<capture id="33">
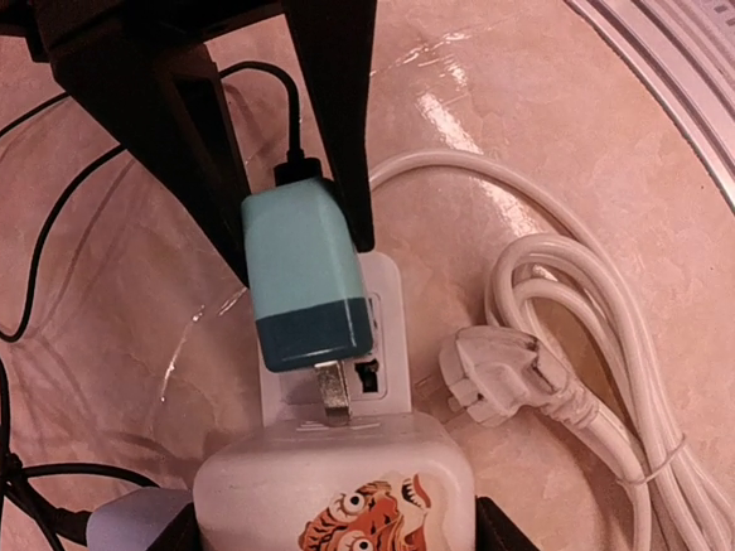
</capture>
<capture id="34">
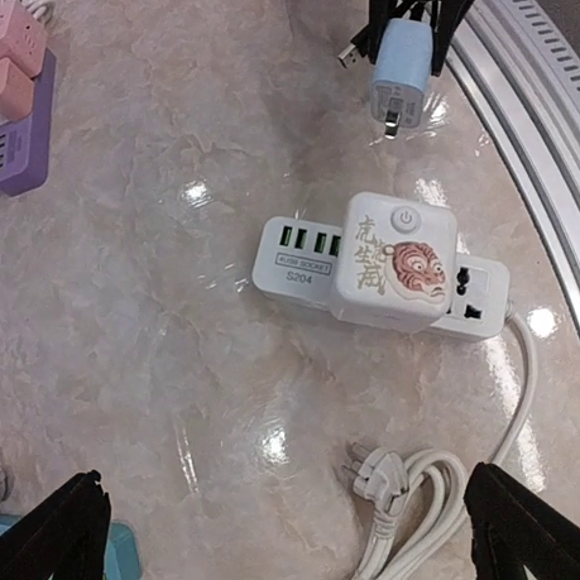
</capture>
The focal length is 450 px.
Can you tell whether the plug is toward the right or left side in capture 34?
right
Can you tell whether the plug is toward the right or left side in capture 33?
right
